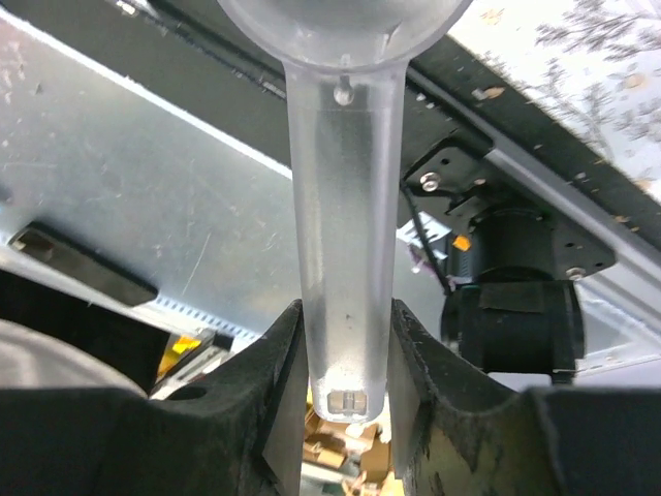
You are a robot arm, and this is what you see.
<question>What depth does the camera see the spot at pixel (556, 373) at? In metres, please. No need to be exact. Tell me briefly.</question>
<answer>Estimated at 0.24 m.</answer>
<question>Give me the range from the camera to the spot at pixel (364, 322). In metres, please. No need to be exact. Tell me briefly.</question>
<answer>About 0.12 m from the camera.</answer>
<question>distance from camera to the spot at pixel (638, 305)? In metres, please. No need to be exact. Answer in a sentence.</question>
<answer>Its depth is about 0.43 m.</answer>
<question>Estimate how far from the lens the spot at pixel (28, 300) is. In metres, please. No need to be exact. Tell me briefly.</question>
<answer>Approximately 0.82 m.</answer>
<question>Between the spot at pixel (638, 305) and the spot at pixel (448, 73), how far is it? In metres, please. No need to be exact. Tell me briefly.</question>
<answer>Approximately 0.32 m.</answer>
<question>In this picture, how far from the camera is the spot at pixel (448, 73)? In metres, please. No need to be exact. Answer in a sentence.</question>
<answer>The spot at pixel (448, 73) sits about 0.30 m away.</answer>
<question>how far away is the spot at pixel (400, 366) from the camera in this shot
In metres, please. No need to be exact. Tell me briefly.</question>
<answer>Estimated at 0.09 m.</answer>
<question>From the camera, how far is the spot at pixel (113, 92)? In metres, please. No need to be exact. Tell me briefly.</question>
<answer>About 0.34 m.</answer>
